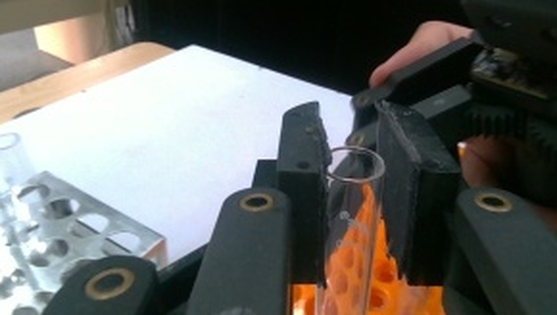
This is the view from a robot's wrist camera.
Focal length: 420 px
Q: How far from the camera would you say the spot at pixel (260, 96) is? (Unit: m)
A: 0.529
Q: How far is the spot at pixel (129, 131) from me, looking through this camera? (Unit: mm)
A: 447
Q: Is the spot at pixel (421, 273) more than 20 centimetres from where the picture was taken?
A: no
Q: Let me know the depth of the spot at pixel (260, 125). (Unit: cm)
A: 47.4
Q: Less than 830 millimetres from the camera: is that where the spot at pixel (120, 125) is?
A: yes
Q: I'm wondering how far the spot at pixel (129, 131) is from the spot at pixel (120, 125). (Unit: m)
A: 0.016
